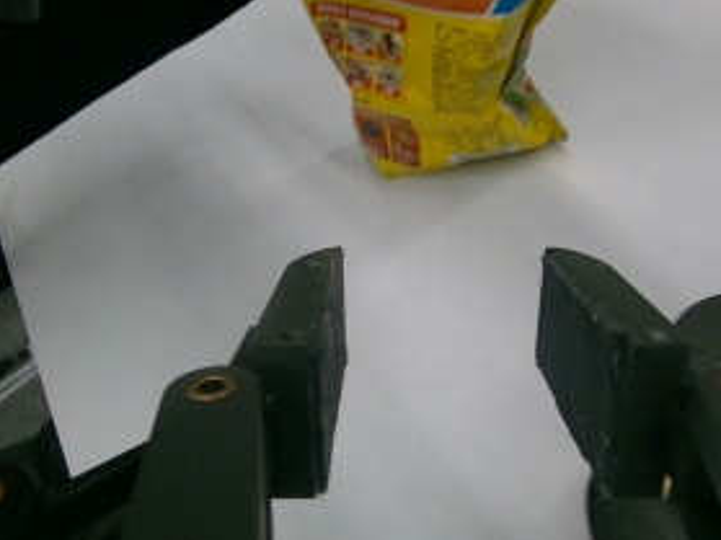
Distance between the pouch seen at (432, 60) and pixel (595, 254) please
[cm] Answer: ~10.8 centimetres
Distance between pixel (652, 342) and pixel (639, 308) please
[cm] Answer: ~1.0 centimetres
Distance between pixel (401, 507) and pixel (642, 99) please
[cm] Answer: ~23.0 centimetres
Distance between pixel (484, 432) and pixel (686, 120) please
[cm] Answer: ~18.2 centimetres
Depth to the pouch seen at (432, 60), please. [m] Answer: ~0.230 metres
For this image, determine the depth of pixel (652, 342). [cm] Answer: ~7.0 centimetres
